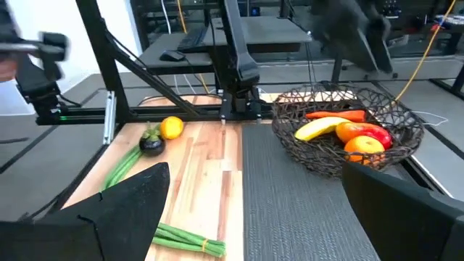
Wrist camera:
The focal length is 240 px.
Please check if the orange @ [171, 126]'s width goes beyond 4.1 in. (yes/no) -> No
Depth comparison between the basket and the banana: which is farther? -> banana
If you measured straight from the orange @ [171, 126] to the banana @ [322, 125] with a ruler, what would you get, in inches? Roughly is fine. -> 16
